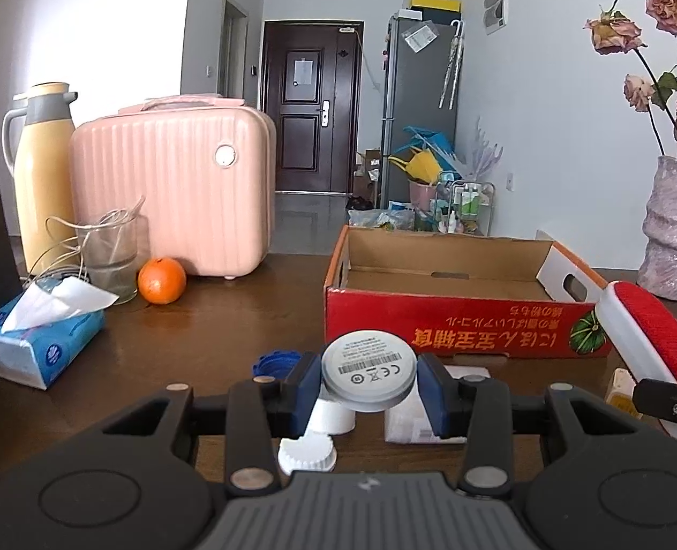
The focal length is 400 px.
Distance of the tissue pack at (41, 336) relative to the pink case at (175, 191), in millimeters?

Roughly 258 mm.

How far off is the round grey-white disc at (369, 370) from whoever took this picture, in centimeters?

Maybe 13.5 cm.

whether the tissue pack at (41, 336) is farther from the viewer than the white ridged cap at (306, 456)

yep

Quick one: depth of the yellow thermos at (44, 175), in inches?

Maybe 18.8 in.

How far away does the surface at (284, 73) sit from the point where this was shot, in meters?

I'd say 4.217 m.

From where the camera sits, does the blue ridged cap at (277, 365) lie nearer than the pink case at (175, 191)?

yep

